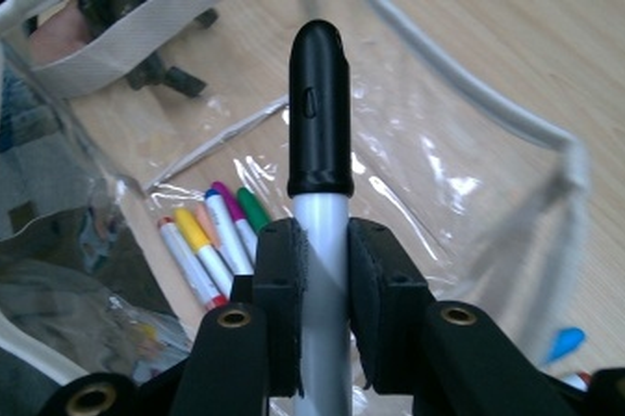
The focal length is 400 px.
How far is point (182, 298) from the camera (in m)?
0.337
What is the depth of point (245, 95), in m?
0.413
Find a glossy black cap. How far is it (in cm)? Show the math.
Position in the image: (321, 175)
Edges: (290, 108), (349, 108)
Apparent span = 349 - 290 = 59 px
True span ≈ 1.7 cm
Distance = focal length * true span / apparent span = 400 * 1.7 / 59 = 11.5 cm
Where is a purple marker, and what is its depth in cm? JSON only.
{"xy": [247, 236], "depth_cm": 33.6}
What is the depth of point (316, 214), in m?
0.105
